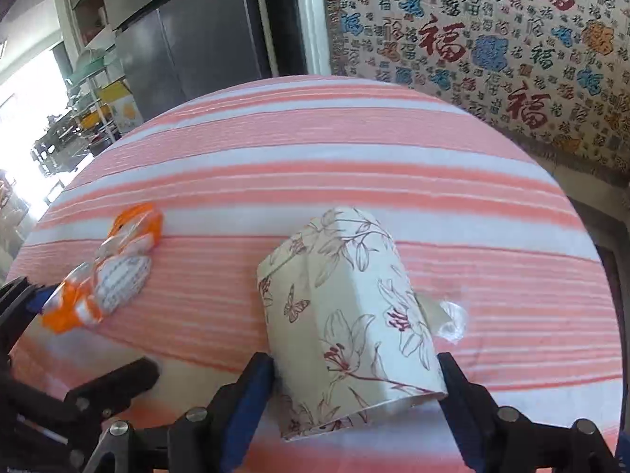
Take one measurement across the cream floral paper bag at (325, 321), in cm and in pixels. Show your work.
True size ≈ 6.3 cm
Edges: (267, 337), (416, 297)
Size in pixels = √((416 − 267)² + (337 − 297)²) = 154 px
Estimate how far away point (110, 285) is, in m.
0.133
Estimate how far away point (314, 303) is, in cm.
10.4
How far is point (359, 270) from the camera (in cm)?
10.4
